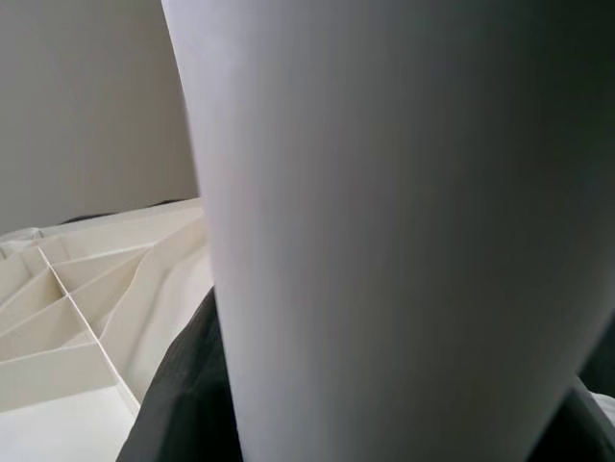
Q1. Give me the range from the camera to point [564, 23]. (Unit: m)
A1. That's 0.039 m.

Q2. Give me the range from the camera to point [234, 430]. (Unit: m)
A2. That's 0.065 m.

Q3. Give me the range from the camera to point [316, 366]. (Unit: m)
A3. That's 0.055 m.

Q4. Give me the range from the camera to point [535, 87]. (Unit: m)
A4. That's 0.041 m.

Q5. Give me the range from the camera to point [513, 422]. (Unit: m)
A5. That's 0.060 m.

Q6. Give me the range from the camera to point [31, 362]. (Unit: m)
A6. That's 0.272 m.

